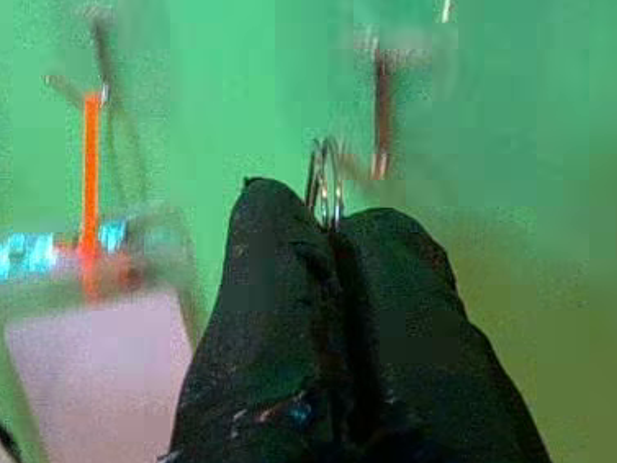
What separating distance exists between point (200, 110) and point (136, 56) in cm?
2.2

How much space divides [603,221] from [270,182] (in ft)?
0.154

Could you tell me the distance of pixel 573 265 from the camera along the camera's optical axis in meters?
0.100

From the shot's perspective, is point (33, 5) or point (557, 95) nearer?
point (557, 95)

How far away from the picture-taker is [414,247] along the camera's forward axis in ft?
0.301

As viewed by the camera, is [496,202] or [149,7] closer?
[496,202]

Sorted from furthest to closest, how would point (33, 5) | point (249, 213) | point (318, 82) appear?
1. point (33, 5)
2. point (318, 82)
3. point (249, 213)

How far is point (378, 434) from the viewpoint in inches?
2.53

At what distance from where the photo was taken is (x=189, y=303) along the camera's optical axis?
0.180 meters

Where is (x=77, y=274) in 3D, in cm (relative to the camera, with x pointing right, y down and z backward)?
(-6.1, 1.1, -17.5)

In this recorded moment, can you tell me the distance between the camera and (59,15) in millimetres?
162

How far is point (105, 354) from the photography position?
179mm

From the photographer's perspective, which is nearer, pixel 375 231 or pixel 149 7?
pixel 375 231

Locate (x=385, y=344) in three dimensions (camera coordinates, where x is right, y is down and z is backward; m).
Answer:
(0.008, 0.011, -0.069)

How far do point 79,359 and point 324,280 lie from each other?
0.405ft

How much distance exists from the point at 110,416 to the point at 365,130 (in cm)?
11.9

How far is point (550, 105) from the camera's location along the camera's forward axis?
0.092 metres

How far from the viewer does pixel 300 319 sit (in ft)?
0.218

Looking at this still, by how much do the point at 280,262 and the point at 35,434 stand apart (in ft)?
0.474

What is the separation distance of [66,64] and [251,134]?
0.067 m

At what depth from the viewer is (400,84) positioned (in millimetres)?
107

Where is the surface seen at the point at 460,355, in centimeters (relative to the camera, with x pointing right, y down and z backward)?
(1.5, 1.2, -6.9)

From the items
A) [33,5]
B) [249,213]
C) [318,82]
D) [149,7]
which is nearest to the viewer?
[249,213]
